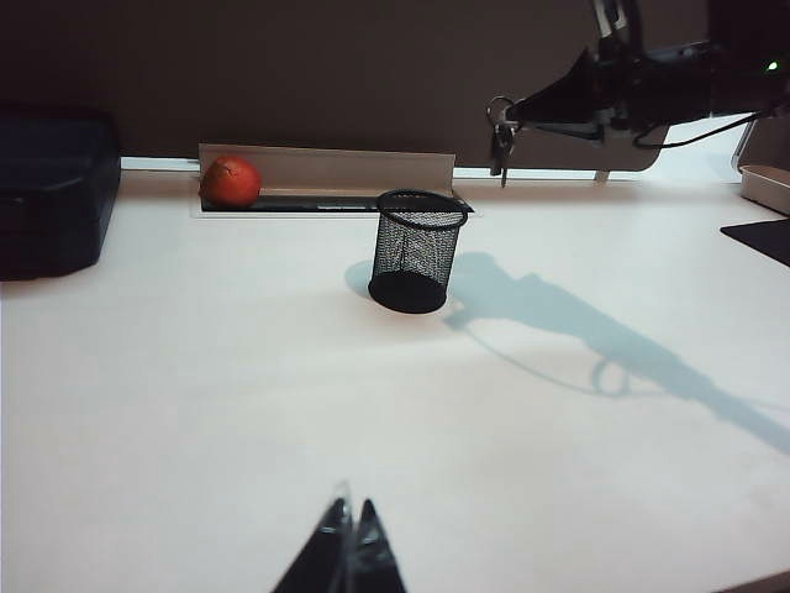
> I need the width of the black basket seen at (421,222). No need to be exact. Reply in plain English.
The span of the black basket seen at (421,222) from edge to edge is 8 cm.
